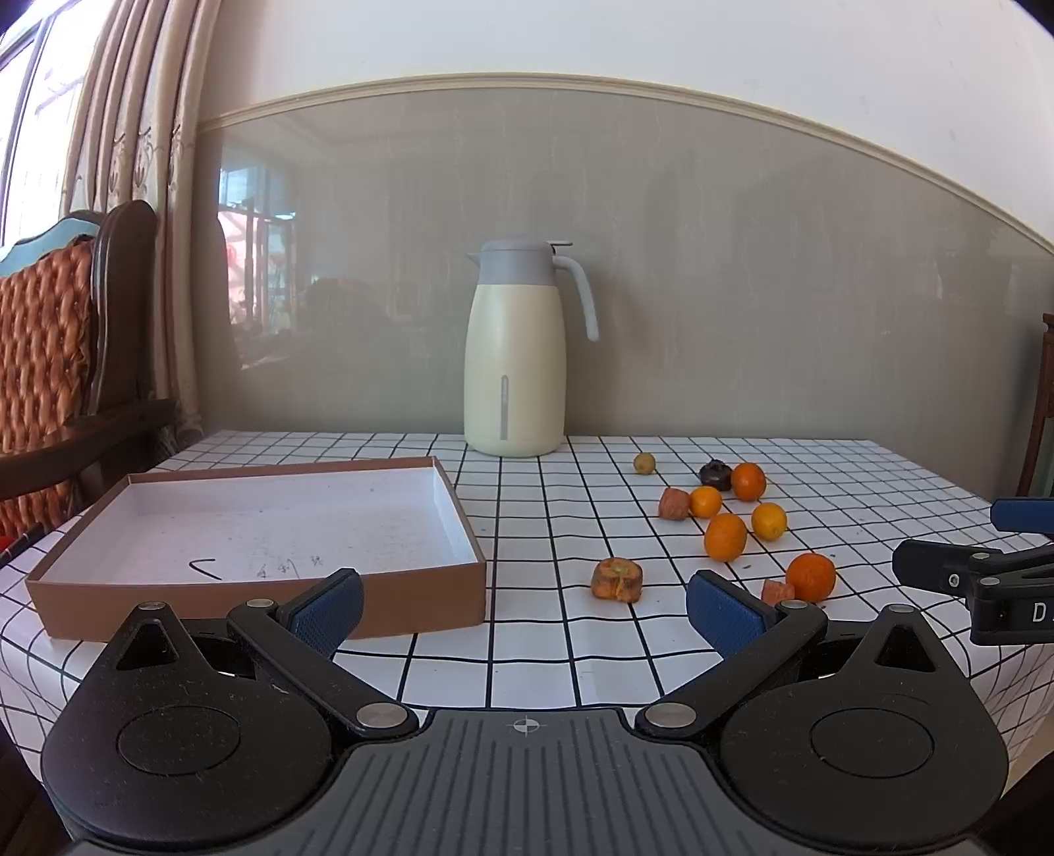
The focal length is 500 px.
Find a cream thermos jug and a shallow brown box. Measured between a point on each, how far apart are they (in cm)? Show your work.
Cream thermos jug: at (514, 349), depth ~ 59.7 cm
Shallow brown box: at (203, 542), depth ~ 36.9 cm
Gap across the image ~ 34.4 cm
Depth gap = 59.7 - 36.9 = 22.8 cm
Total distance = sqrt(gap across the image**2 + depth gap**2) = sqrt(34.4**2 + 22.8**2) = 41.3 cm
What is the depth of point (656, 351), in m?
0.74
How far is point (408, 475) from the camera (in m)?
0.48
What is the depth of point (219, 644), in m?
0.08
